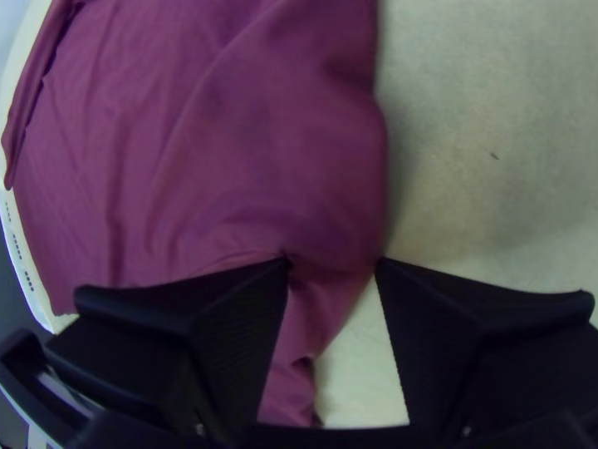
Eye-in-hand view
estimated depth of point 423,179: 3.8 in
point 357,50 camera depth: 3.3 in
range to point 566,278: 3.3 in
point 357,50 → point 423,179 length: 2.1 in
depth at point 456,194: 3.7 in
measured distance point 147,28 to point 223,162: 4.0 in
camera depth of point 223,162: 4.7 in
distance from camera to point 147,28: 4.7 in
